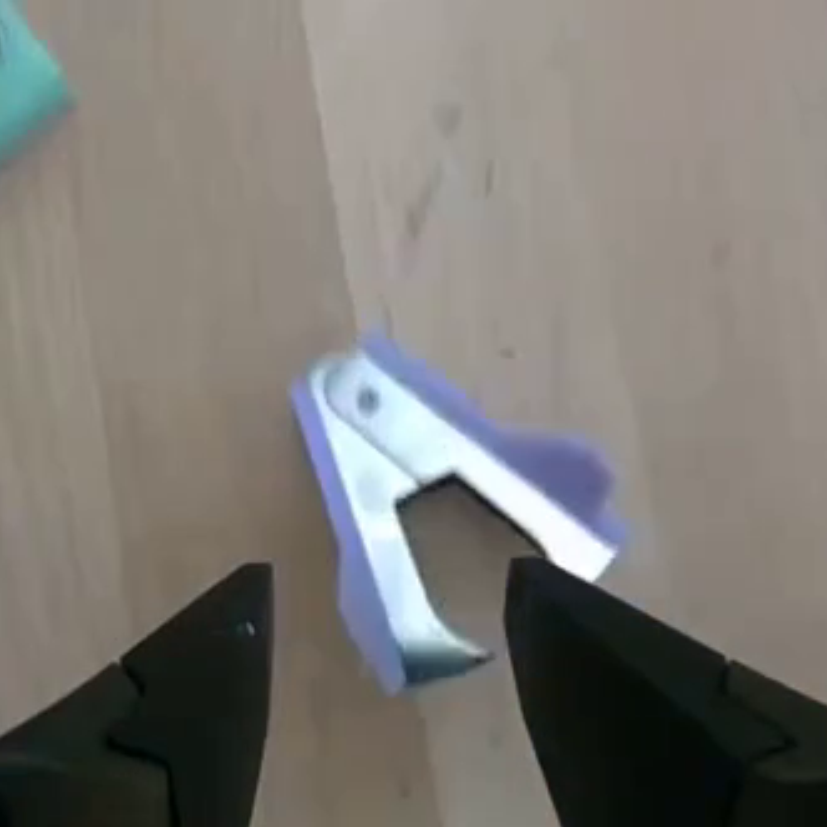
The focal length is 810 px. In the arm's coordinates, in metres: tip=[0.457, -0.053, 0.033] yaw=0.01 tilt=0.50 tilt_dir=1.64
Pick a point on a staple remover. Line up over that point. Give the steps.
Staple remover: pixel (374, 496)
Spot straight below the gripper: (380, 587)
Error right in the image ≈ -0.001 m
Error up in the image ≈ 0.014 m
Image right, in the arm's axes = (cos(yaw), sin(yaw)) = (cos(0.01), sin(0.01)) = (1.000, 0.010)
Image up, in the arm's axes = (-sin(yaw), cos(yaw)) = (-0.010, 1.000)
Move = error right × image right + error up × image up = -0.001 × (1.000, 0.010) + 0.014 × (-0.010, 1.000) = (-0.001, 0.014) m
Target = tip + move = (0.457, -0.053) + (-0.001, 0.014) = (0.456, -0.039) m
Distance to move = √((-0.001)² + 0.014²) = 0.014 m
Lined up to begin with (within 0.02 m)? 0.014 < 0.02, so yes
